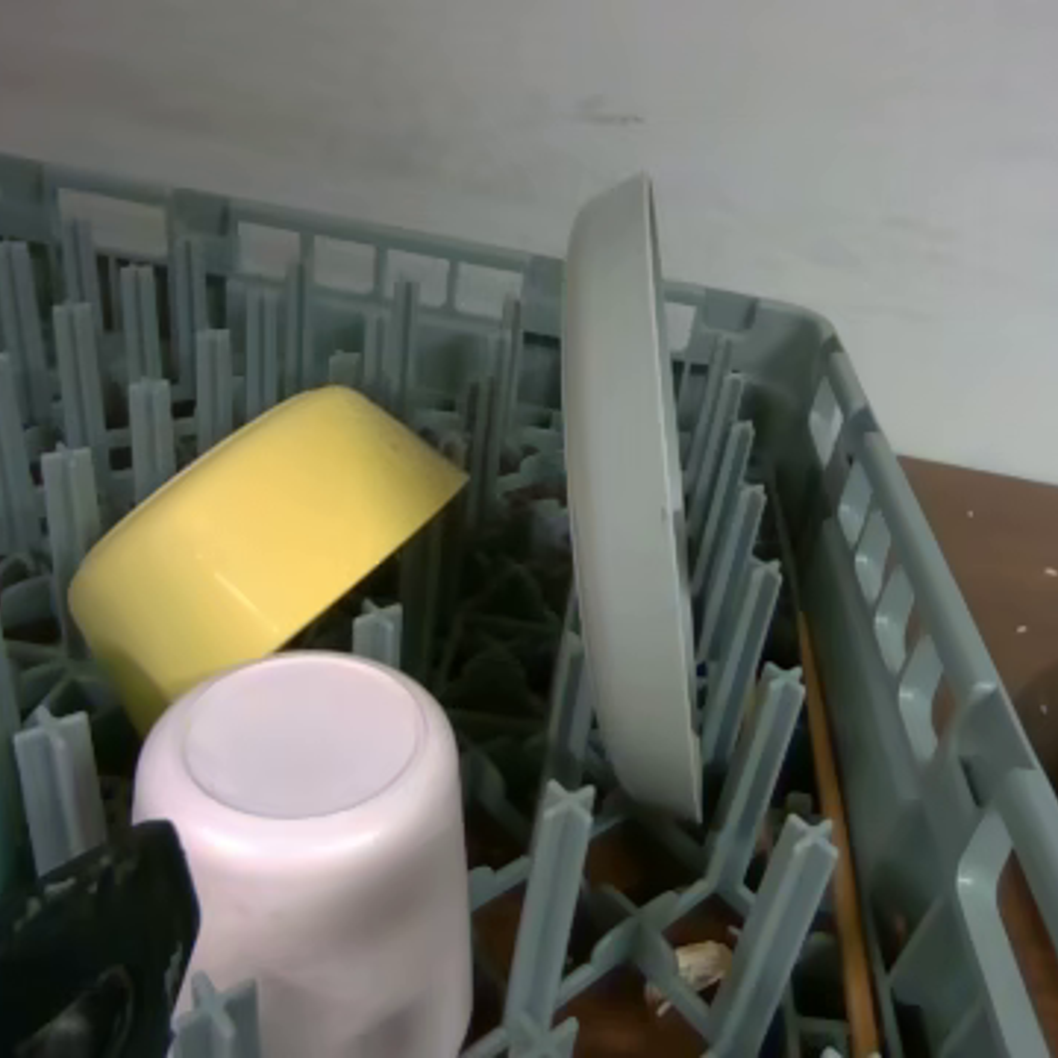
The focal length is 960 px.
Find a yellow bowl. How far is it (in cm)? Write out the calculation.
Location: (245, 545)
Opposite edges: (101, 662), (400, 424)
Span in the image = √((400 - 101)² + (662 - 424)²) = 382 px
Actual span ≈ 10.7 cm
Depth = focal length · actual span / span in the image = 960 · 10.7 / 382 = 26.9 cm
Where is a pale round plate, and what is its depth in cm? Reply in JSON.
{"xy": [618, 380], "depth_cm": 20.0}
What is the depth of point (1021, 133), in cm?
53.1
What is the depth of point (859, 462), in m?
0.38
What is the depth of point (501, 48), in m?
0.52
